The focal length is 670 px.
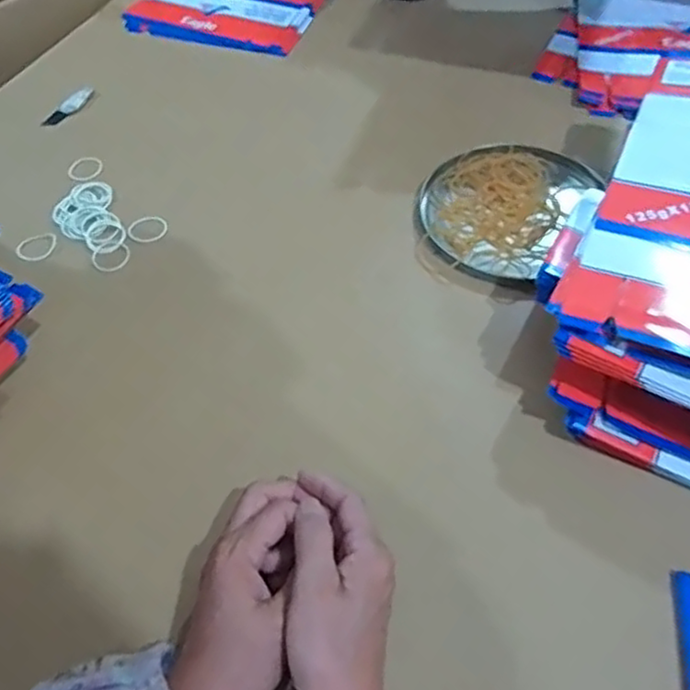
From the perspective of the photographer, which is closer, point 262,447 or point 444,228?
point 444,228

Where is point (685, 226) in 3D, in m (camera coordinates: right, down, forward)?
(0.237, -0.086, 0.478)

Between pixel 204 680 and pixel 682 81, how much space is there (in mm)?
545

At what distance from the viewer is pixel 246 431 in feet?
2.255

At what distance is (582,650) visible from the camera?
1.362ft

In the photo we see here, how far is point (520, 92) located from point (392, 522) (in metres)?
0.472

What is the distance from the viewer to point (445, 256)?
588 millimetres

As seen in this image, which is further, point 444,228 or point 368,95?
point 368,95

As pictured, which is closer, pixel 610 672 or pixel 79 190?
pixel 610 672

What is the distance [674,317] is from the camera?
441mm

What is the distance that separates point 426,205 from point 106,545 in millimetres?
444

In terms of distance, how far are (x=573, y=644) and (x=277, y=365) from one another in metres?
0.371

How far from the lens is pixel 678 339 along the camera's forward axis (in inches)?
17.04

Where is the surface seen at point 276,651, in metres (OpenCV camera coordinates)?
(-0.038, 0.157, 0.371)

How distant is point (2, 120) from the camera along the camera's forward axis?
2.357 ft

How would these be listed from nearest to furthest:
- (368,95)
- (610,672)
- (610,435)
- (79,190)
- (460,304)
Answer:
1. (610,672)
2. (610,435)
3. (460,304)
4. (79,190)
5. (368,95)

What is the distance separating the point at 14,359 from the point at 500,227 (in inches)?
16.60

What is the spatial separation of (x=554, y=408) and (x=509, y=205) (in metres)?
0.200

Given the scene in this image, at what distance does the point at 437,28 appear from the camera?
30.01 inches

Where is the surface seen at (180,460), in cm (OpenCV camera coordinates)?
(-16.7, 11.1, 67.6)

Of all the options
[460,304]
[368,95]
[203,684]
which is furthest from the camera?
[368,95]

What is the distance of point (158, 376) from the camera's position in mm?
660

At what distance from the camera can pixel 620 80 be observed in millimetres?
700
